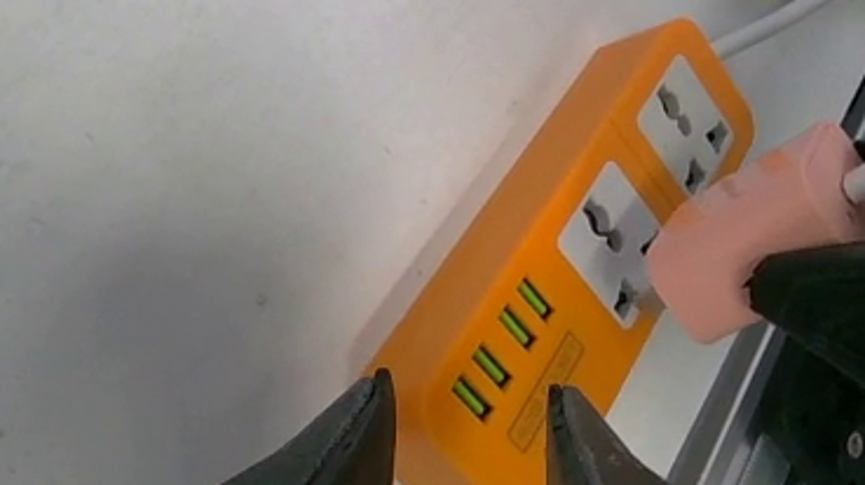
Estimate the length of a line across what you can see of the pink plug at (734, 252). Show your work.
True size ≈ 4.6 cm
Endpoints: (661, 299), (841, 184)
Size in the image = √((841 - 661)² + (299 - 184)²) = 214 px
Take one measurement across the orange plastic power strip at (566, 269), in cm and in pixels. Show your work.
True size ≈ 5.6 cm
Endpoints: (476, 217), (652, 319)
Size in the image = √((652 - 476)² + (319 - 217)²) = 203 px
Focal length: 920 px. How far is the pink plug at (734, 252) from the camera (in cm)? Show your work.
Distance = focal length · true size / size in the image = 920 · 4.6 / 214 = 19.8 cm
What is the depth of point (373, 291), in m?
0.230
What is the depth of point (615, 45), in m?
0.287
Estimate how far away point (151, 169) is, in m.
0.197
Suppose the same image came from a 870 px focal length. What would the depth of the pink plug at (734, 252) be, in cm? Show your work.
Distance = focal length · true size / size in the image = 870 · 4.6 / 214 = 18.7 cm
